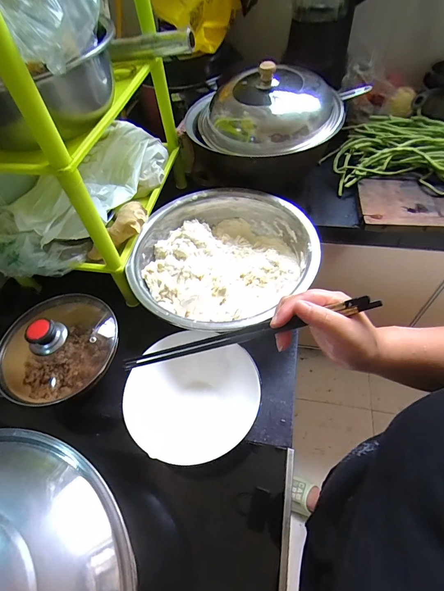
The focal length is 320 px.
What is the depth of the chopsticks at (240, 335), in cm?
32.4
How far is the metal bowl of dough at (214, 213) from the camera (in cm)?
61.2
